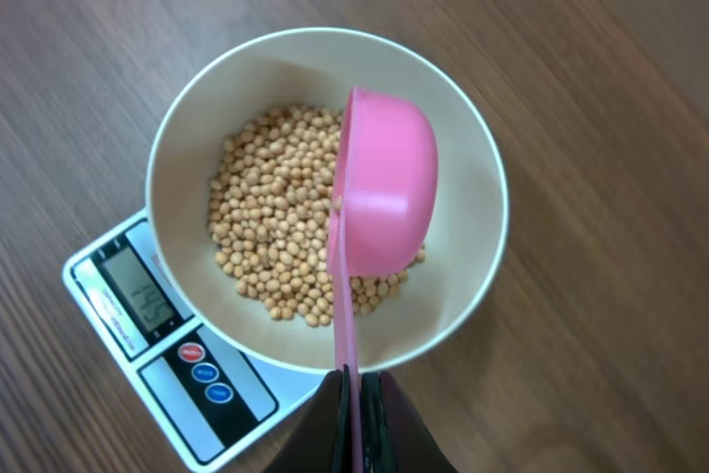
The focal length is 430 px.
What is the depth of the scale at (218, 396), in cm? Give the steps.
Physical size ≈ 15.2 cm
Edge pixels: (110, 232), (263, 432)
Apparent size = √((263 − 110)² + (432 − 232)²) = 252 px
Depth = focal length × physical size ÷ apparent size = 430 × 15.2 ÷ 252 = 25.9 cm
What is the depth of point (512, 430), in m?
0.29
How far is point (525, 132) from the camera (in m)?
0.34
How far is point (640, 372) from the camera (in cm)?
31.3
